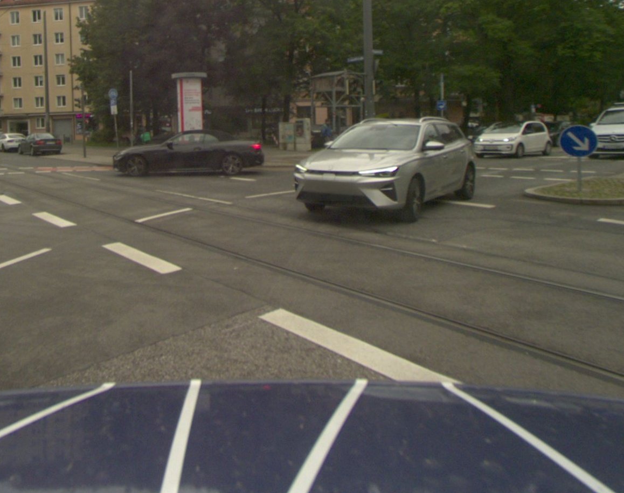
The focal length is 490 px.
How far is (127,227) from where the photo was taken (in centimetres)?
754

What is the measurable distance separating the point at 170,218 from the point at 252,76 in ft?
77.1

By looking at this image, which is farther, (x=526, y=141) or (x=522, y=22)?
(x=522, y=22)

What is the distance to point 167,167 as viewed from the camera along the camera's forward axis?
1398cm

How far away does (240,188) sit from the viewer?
11695 millimetres

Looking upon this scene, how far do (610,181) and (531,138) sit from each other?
9759 millimetres

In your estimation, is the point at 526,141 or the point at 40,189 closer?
the point at 40,189

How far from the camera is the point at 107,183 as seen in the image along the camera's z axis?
42.7 feet

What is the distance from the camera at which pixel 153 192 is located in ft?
37.4

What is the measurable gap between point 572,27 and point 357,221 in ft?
99.6

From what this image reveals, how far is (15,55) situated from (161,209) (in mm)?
60667

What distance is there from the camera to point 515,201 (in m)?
10.3

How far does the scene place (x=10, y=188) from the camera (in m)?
11.8

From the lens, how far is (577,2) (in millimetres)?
33499

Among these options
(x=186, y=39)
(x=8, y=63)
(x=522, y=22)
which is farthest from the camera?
(x=8, y=63)

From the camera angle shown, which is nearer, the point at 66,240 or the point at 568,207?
the point at 66,240

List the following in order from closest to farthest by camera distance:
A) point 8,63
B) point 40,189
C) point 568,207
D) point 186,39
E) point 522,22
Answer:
point 568,207 < point 40,189 < point 186,39 < point 522,22 < point 8,63

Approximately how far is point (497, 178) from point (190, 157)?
26.8 ft

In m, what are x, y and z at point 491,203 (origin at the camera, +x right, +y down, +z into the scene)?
(3.06, -0.85, 9.91)

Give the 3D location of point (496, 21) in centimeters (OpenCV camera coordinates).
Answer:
(1096, -1373, 3116)

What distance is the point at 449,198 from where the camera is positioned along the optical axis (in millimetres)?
9285

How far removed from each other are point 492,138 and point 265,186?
41.1ft

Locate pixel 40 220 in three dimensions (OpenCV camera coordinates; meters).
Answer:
(-4.84, -0.35, 8.02)
